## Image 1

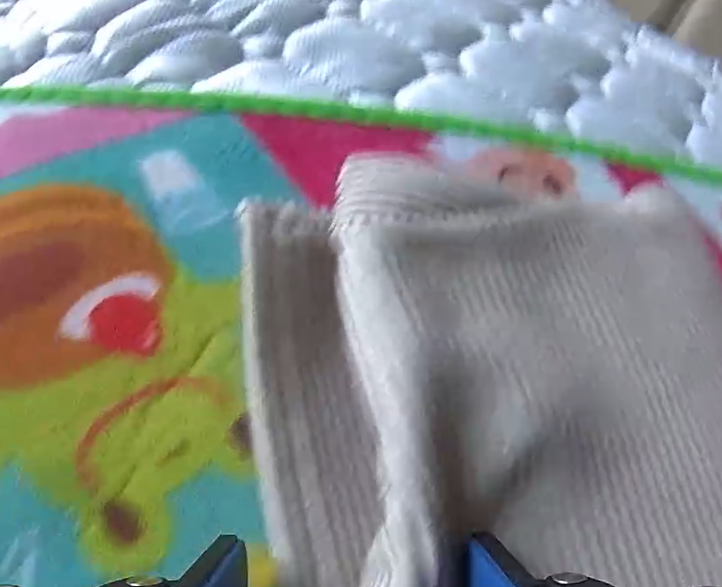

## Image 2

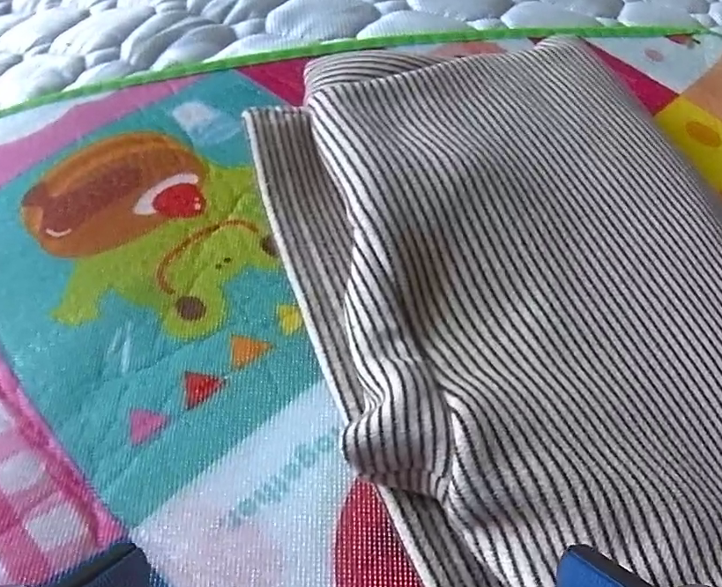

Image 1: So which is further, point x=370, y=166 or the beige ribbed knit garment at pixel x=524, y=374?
point x=370, y=166
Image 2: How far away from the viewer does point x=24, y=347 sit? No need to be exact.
around 238 mm
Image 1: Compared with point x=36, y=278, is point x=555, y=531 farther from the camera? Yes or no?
no
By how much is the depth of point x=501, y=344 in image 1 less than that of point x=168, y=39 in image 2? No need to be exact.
230 mm
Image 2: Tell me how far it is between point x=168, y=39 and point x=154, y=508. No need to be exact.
around 327 mm
